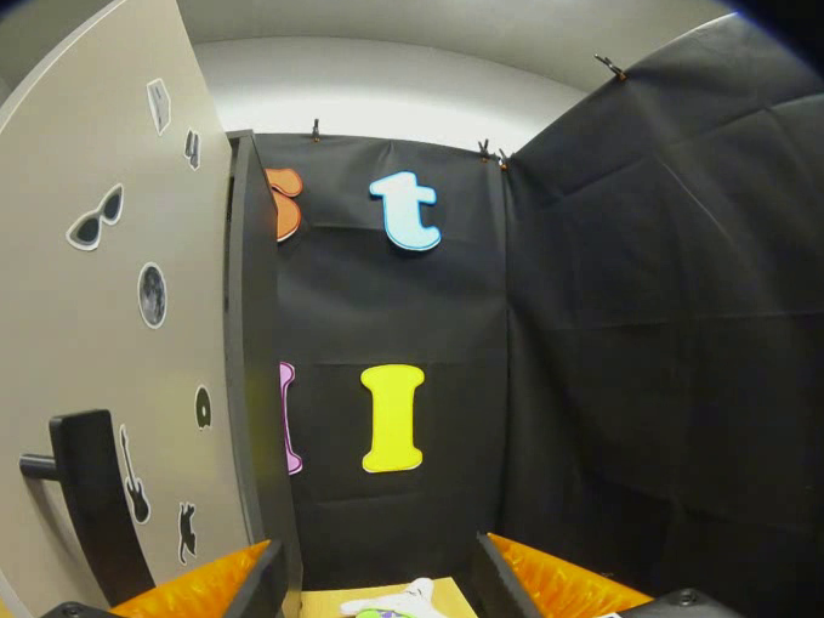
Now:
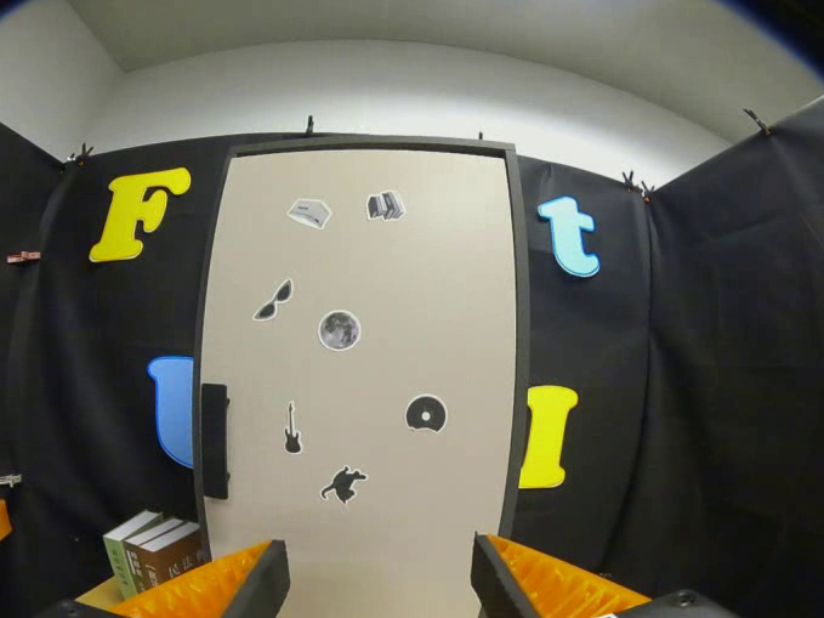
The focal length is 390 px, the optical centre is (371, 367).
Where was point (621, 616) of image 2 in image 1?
on the gripper
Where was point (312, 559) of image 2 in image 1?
hidden
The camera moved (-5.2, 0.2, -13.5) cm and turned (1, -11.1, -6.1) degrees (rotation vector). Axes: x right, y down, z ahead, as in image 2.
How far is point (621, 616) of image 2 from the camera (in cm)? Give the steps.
Match in image 1: it moves with the camera, so can't triangulate
Depth ≈ 6.1 cm
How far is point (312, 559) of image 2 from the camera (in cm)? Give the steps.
Match in image 1: hidden, so can't triangulate
Depth ≈ 40.5 cm
